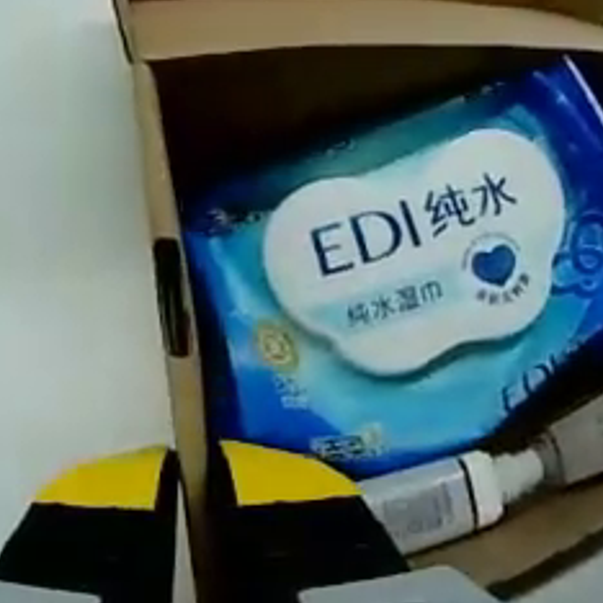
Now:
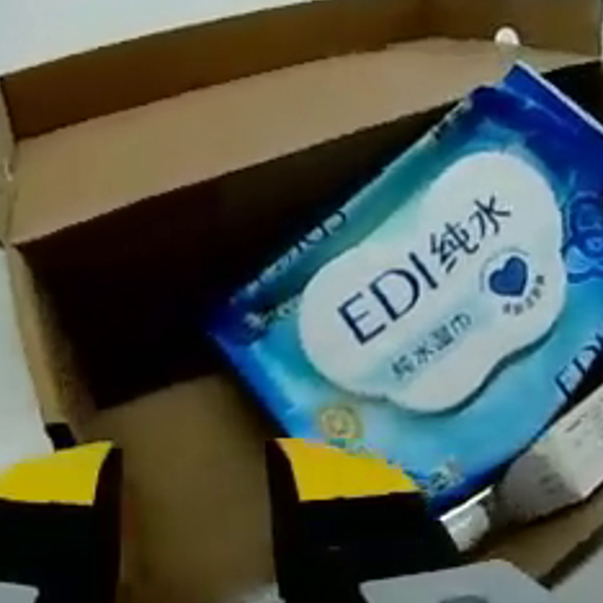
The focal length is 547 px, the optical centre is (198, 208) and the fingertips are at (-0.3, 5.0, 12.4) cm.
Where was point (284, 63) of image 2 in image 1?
out of view
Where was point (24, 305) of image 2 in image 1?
[147, 114]
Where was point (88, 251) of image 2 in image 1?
[187, 89]
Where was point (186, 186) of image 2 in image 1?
[306, 47]
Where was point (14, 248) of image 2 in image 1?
[143, 63]
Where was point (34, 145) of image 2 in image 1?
[145, 5]
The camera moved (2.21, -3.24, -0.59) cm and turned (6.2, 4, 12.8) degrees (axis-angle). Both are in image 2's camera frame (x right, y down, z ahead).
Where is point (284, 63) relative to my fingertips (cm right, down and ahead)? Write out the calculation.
Same point in image 1: out of view, so can't triangulate
Estimated depth ≈ 33.5 cm
Right of the camera ≈ 5.4 cm
Down from the camera ≈ -9.2 cm
From the fingertips = (right, down, depth) − fingertips = (5.4, -9.2, 33.5) − (-0.3, 5.0, 12.4) = (5.7, -14.2, 21.1) cm
Between the fingers? no
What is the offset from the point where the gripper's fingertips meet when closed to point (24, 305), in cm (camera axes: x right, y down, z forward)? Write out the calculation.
Same point in image 1: (147, 114)
Lens distortion: small
Without the rotation = (147, 114) rotated by (-6.2, -4, -12.8) degrees = (96, 191)
Disparity in y = 191 − 305 = -114 px
Pixels from centre = 191 − 208 = -17 px
Depth = (focal length × move down − pixels from centre × move ahead) ÷ disparity = (547 × (-3.24) − (-17) × (-0.59)) ÷ (-114) = (-1772.28 − 10.03) ÷ (-114) = -1782.31 ÷ (-114) = 15.6 cm
Right of the camera ≈ -5.2 cm
Down from the camera ≈ 2.9 cm
From the fingertips = (right, down, depth) − fingertips = (-5.2, 2.9, 15.6) − (-0.3, 5.0, 12.4) = (-4.9, -2.1, 3.2) cm
Between the fingers? no
